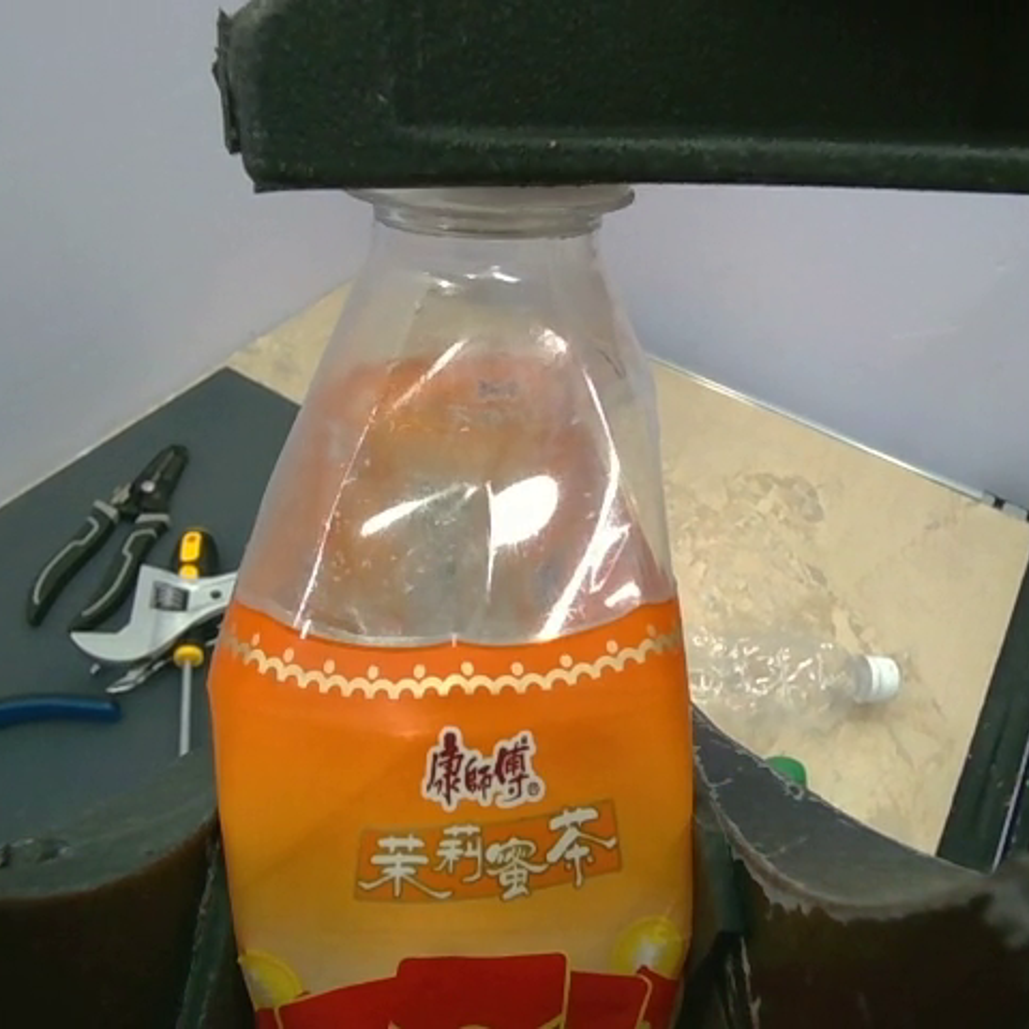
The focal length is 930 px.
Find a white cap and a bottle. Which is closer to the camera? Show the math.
White cap: pixel (880, 684), depth ≈ 61.9 cm
Bottle: pixel (451, 674), depth ≈ 7.9 cm
Comparison: 7.9 < 61.9
Closer: bottle
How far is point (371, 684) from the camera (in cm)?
7.8
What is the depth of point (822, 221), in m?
0.80
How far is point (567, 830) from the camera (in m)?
0.08
